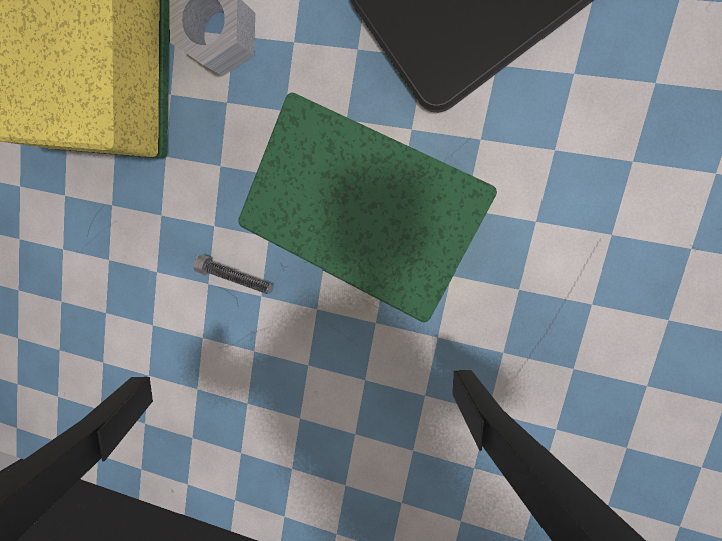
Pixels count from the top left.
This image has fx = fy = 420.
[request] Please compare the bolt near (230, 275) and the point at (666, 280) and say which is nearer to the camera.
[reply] point at (666, 280)
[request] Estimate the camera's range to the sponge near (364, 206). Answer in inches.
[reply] 6.4
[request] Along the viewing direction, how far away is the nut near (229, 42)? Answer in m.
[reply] 0.181
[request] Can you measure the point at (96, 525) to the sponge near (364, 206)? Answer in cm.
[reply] 50.5
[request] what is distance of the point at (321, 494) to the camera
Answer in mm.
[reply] 226
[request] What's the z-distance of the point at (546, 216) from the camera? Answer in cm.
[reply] 18.1
